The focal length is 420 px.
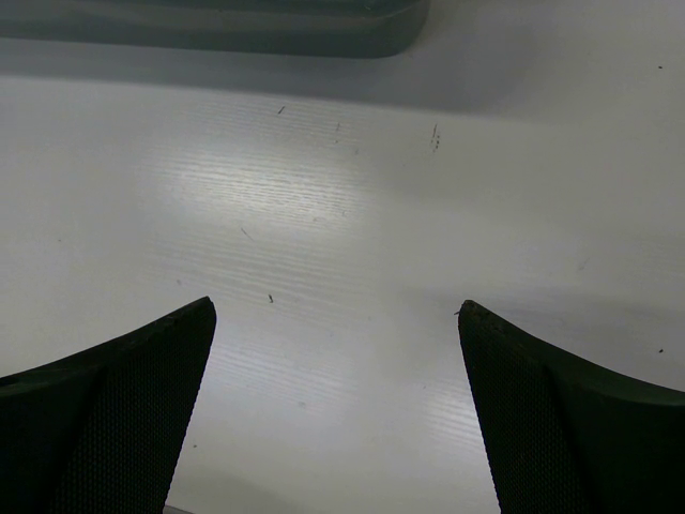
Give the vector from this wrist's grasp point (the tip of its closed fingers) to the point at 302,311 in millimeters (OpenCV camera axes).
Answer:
(-32, 25, 175)

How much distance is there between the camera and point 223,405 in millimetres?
343

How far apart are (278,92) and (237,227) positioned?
0.11 meters

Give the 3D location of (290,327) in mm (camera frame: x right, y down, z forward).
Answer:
(-48, 57, 327)

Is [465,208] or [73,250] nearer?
[465,208]

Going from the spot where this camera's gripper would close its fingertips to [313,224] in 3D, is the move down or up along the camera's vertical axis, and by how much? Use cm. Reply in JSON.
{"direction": "up", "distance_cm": 4.1}

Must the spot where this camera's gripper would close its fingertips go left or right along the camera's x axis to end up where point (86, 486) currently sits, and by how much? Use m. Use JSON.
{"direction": "left", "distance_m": 0.045}

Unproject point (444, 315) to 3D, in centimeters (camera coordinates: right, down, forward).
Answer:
(6.7, 4.4, 30.3)

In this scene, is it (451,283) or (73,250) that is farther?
(73,250)

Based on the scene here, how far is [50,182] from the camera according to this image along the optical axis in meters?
0.36

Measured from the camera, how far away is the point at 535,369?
8.6cm

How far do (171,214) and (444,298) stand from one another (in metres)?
0.23

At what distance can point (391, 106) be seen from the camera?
0.983 feet

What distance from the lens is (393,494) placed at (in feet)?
1.05

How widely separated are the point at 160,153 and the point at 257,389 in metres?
0.21

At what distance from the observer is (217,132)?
327mm

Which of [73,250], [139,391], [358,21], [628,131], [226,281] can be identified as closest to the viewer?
[139,391]

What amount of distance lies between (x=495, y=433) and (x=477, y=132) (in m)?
0.23

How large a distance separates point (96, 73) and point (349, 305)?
284 mm

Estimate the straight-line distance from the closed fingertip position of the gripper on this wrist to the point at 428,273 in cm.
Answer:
16.6

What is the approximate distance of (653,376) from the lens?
0.28m

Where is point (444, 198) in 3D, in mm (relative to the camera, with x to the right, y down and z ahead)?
(65, -39, 297)

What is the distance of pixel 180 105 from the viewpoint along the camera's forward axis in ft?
1.09

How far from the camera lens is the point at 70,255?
0.36 metres

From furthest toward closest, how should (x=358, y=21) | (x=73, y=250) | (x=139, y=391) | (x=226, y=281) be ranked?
(x=73, y=250) > (x=226, y=281) > (x=358, y=21) > (x=139, y=391)

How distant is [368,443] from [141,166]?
0.940ft
